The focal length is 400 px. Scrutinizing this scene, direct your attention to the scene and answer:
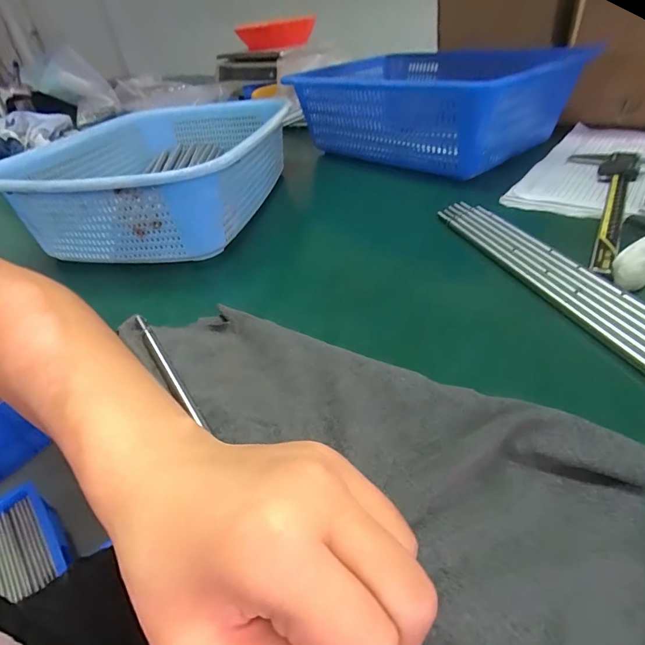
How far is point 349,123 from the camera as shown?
53.9 centimetres

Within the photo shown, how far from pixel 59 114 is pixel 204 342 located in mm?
874

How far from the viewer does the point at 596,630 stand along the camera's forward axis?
0.13 m

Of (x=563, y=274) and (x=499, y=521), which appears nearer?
(x=499, y=521)

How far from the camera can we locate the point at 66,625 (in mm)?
332

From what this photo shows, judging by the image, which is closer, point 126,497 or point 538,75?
point 126,497

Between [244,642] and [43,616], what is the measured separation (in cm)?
33.4

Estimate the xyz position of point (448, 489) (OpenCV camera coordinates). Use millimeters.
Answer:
(55, 73, 173)

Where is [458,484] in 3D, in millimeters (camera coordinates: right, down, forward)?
(59, 70, 174)

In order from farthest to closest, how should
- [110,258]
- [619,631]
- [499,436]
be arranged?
[110,258]
[499,436]
[619,631]

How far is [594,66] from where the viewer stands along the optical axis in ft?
1.78

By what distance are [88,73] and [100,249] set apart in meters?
0.80

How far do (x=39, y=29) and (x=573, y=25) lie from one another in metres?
2.57

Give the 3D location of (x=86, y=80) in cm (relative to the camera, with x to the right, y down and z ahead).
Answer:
(-53.1, -54.5, 89.8)

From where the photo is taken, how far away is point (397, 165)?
0.54 m

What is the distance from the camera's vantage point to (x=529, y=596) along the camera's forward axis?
141mm

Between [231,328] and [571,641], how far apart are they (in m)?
0.23

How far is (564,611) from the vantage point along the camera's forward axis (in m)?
0.14

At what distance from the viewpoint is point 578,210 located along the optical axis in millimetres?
374

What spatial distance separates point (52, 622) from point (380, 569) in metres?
0.37

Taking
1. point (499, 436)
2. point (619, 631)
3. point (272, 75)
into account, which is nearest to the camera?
point (619, 631)

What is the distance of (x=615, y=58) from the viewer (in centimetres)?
53.5

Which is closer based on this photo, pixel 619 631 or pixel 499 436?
pixel 619 631
